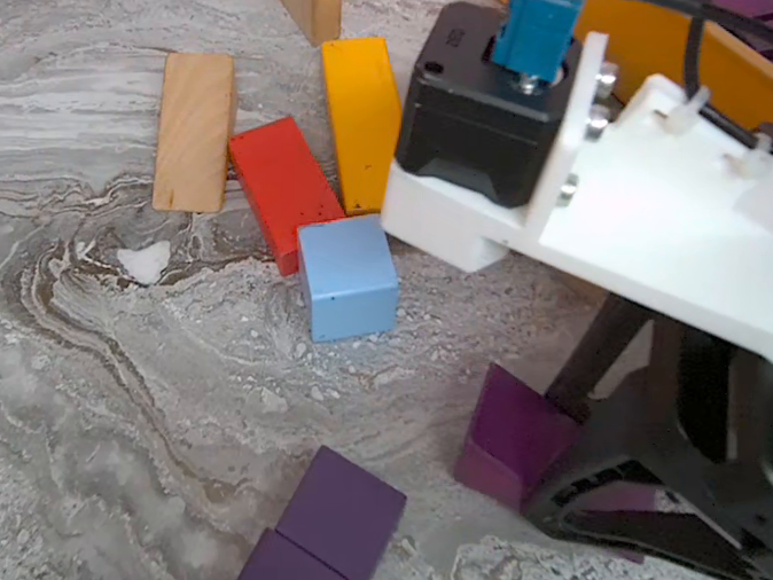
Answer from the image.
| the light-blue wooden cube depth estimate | 10 inches |
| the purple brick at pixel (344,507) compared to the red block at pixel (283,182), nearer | the purple brick |
